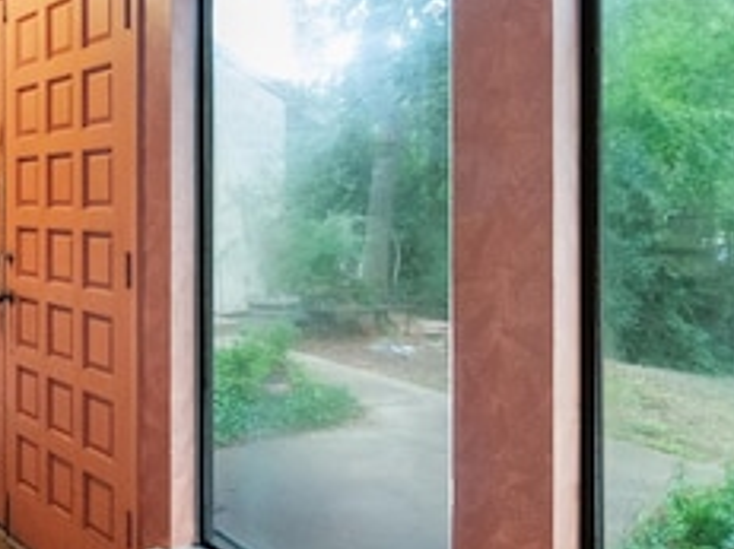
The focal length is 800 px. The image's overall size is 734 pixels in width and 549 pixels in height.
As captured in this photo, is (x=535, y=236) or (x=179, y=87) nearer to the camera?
(x=535, y=236)

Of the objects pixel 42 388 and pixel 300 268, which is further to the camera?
pixel 42 388

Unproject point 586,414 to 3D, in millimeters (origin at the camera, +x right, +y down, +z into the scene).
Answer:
(368, 243, 1563)

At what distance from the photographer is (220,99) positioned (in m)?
2.22

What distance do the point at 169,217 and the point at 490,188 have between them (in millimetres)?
1030

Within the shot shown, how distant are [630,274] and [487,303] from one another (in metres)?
0.25

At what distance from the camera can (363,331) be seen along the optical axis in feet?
6.40

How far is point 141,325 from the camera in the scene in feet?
7.52

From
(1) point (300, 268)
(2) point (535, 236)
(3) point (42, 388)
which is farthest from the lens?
(3) point (42, 388)

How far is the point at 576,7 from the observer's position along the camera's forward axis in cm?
149

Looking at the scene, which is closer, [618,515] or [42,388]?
[618,515]

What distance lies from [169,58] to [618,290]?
134 centimetres

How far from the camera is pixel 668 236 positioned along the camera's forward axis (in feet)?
4.94

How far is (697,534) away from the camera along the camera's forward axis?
152 centimetres

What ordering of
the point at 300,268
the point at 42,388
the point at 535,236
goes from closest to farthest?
the point at 535,236 < the point at 300,268 < the point at 42,388

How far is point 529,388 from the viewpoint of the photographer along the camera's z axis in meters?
1.52

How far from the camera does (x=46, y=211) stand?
8.78 ft

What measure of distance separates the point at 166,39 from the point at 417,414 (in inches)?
48.4

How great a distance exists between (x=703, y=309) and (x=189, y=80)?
142 cm

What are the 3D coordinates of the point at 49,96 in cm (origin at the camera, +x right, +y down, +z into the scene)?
(-114, -63, 262)

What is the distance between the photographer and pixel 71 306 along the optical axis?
2.57m

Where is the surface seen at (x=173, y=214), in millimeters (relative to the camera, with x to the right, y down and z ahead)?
(-569, -177, 2203)

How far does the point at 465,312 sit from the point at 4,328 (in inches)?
83.3
